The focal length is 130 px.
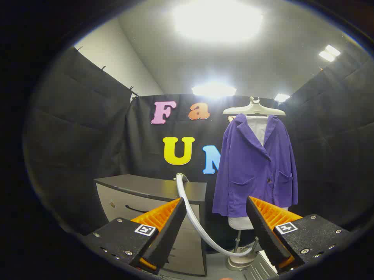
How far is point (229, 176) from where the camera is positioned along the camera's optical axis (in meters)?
0.568

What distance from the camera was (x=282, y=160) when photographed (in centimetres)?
48.9

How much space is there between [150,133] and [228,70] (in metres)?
2.465

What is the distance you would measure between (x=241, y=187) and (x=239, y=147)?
0.762ft

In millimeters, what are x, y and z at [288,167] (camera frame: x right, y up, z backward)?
(480, -154, -458)

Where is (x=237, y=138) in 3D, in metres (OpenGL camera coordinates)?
(0.251, 0.007, -0.603)

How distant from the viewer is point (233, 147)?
1.958 ft

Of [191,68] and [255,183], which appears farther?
[191,68]

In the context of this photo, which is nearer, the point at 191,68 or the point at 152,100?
the point at 152,100

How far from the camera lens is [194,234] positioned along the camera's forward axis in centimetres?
35.6

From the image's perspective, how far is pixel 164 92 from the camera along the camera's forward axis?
3534 millimetres

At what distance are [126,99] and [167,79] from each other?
1.938 meters

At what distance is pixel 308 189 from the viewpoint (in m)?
0.610

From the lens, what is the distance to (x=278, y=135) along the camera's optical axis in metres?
0.545

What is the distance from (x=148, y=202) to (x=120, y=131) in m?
1.091

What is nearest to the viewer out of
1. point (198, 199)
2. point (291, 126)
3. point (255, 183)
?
point (198, 199)

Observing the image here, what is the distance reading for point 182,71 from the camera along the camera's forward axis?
2.608 m
